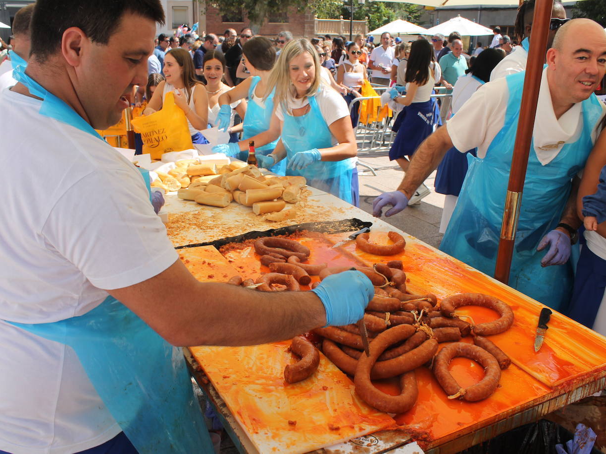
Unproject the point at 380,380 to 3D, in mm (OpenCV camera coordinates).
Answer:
(290, 577, 1847)

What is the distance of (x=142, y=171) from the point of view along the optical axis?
2.86 m

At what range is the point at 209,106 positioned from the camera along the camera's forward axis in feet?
22.4

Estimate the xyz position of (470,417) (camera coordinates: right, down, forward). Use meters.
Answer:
(0.56, 0.64, 1.66)

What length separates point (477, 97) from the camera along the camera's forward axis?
3.02 metres

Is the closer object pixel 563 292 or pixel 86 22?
pixel 86 22

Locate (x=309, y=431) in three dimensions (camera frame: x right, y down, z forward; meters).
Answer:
(0.02, 0.65, 1.57)

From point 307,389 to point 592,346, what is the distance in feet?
3.96

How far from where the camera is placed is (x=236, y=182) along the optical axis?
3.90 metres

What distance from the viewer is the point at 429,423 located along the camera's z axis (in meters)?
1.63

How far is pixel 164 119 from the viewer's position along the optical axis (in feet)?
18.0

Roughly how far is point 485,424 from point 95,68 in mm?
1617

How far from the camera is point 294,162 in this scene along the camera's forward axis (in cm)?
423

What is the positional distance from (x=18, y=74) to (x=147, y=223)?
57 centimetres

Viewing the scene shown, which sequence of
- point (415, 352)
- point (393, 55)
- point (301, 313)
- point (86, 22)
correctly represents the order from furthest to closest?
point (393, 55) → point (415, 352) → point (301, 313) → point (86, 22)

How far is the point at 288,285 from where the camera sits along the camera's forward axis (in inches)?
93.5

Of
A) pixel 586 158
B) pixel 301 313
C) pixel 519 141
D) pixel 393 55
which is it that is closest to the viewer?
pixel 301 313

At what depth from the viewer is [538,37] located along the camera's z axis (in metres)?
2.24

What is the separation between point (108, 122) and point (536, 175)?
2.44 metres

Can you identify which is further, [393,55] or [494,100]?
[393,55]

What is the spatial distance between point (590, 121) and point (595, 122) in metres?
0.03

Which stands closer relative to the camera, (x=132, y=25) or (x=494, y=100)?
(x=132, y=25)

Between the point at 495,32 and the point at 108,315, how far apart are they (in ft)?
56.8
